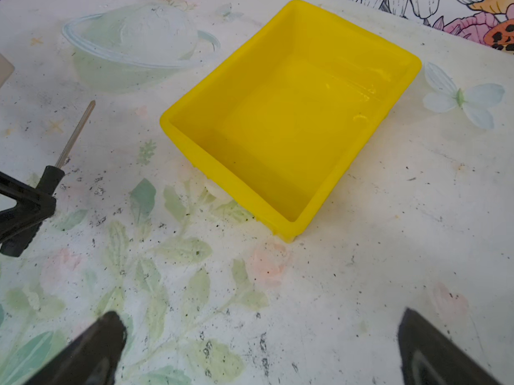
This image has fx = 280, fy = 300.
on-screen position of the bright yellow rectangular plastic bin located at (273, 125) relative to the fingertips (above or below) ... Above
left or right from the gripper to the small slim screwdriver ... Left
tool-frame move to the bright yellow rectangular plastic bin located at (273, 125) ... 2 cm right, then 3 cm down, then 27 cm forward
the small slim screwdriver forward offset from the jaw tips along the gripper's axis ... 11 cm
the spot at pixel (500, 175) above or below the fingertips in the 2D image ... Above
